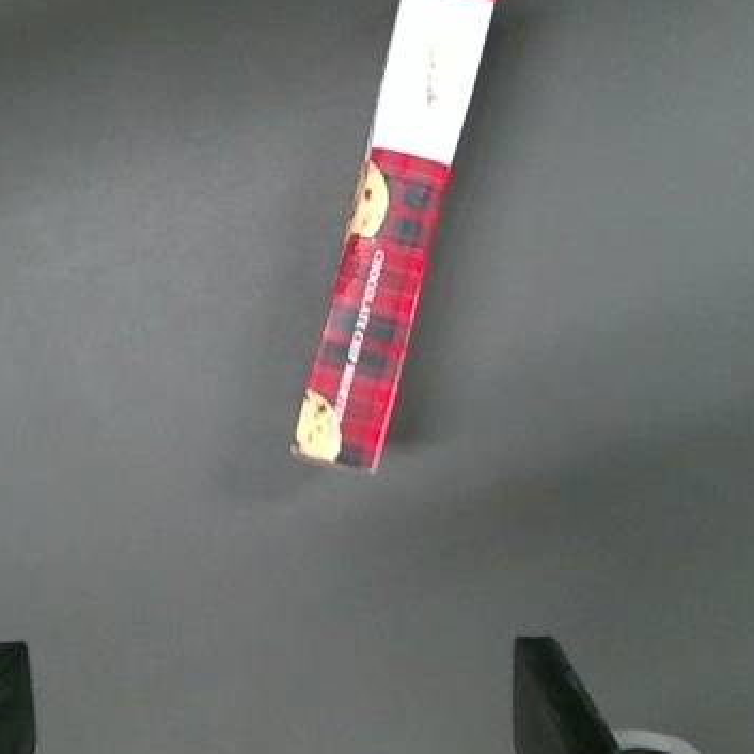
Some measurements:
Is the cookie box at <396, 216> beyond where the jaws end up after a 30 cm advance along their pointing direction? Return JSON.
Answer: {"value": false}
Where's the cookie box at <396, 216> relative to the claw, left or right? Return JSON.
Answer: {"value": "right"}
